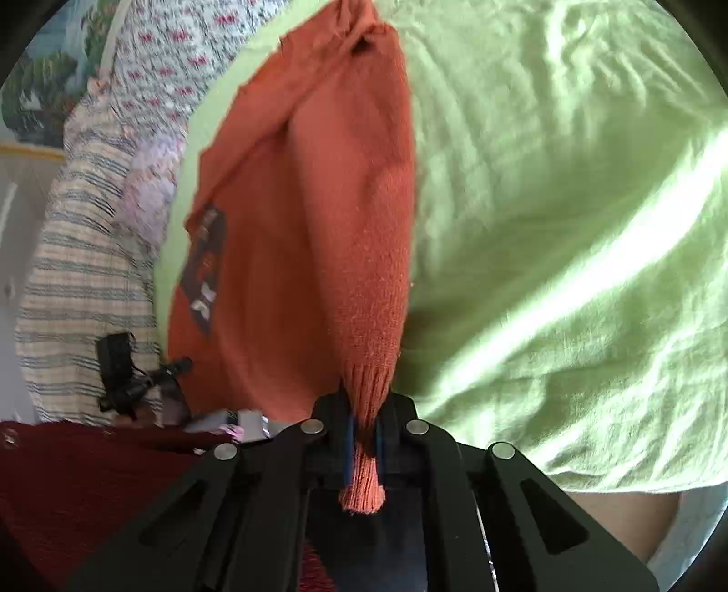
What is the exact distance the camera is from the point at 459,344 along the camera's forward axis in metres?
0.10

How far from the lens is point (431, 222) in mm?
114

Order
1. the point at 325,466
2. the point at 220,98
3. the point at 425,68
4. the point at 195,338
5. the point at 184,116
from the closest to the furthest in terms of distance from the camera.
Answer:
the point at 325,466, the point at 425,68, the point at 195,338, the point at 220,98, the point at 184,116

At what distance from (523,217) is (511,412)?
0.234 feet

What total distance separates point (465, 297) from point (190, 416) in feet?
1.40

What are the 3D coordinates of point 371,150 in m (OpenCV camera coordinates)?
(0.006, -0.087, 0.146)

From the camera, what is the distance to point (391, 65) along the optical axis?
0.457 ft

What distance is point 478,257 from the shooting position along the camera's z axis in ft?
0.32

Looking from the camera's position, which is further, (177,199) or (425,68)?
(177,199)

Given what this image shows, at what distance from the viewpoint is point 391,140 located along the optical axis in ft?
0.46

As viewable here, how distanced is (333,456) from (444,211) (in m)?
0.10

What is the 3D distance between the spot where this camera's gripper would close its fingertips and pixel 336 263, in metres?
0.06

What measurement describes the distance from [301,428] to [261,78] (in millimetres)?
479

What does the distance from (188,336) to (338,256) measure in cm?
34.2

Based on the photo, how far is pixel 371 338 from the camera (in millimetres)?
115

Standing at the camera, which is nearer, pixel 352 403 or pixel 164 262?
pixel 352 403

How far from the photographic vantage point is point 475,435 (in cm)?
9.6

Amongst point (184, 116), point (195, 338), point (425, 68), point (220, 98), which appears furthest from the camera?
point (184, 116)

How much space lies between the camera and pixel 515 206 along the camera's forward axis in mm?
89

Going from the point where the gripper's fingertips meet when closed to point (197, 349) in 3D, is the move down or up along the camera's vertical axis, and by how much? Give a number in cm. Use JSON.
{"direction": "down", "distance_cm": 3.2}

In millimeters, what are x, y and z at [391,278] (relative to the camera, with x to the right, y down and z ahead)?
(13, -9, 120)

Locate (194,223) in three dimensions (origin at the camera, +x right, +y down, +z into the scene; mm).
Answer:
(-278, -126, 396)

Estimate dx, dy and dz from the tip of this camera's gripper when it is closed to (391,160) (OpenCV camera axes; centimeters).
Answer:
(1.5, -11.0, 0.6)

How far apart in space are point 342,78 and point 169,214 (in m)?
0.74

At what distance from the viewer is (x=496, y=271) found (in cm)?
9.1

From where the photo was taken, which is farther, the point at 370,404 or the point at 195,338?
the point at 195,338

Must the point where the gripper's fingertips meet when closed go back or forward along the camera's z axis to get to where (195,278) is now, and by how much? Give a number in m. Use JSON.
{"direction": "forward", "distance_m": 0.223}
